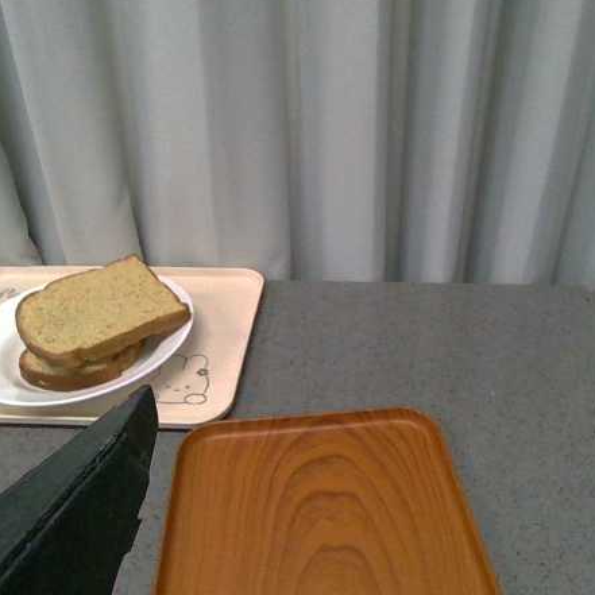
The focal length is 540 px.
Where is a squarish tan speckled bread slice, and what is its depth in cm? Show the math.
Position in the image: (87, 315)
Endpoints: (24, 342), (163, 285)
Apparent size = √((163 − 24)² + (342 − 285)²) = 150 px
Actual size ≈ 13.1 cm
Distance = focal length × actual size / apparent size = 540 × 13.1 / 150 = 47.2 cm
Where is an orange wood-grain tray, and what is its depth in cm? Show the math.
Position in the image: (344, 501)
Endpoints: (169, 501), (466, 501)
Apparent size = 466 − 169 = 297 px
Actual size ≈ 22.0 cm
Distance = focal length × actual size / apparent size = 540 × 22.0 / 297 = 40.0 cm
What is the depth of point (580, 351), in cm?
56.3
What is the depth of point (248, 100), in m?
0.582
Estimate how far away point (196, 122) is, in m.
0.585
